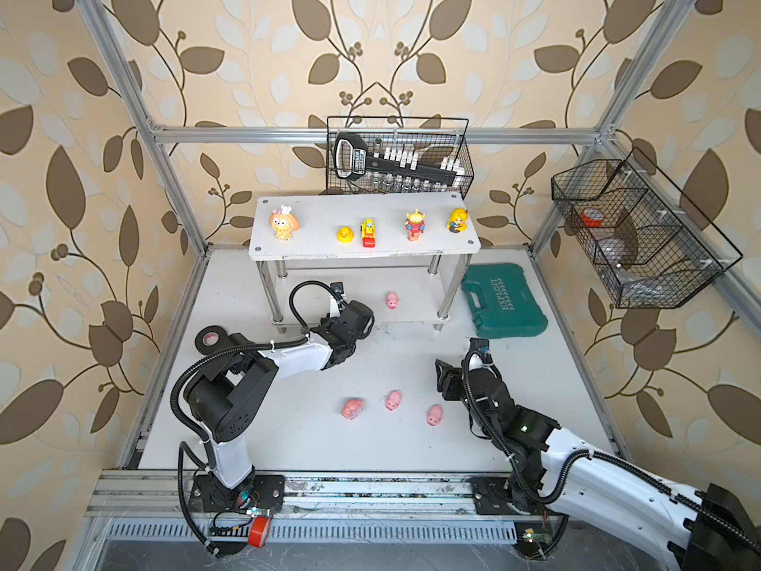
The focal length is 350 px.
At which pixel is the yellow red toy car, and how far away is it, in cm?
(368, 227), 75.0 cm
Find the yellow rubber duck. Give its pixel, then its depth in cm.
(345, 234), 73.9 cm
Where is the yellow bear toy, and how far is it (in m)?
(457, 222), 0.760 m
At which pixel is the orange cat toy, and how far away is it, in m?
(283, 223), 0.725 m
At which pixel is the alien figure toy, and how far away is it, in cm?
(415, 224), 71.9 cm
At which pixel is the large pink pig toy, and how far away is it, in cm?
(353, 407), 82.8 cm
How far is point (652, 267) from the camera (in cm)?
74.6
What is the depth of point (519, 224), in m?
1.18
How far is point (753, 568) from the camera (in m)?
0.42
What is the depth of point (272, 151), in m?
0.98
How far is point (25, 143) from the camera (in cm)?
59.8
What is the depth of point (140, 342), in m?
0.93
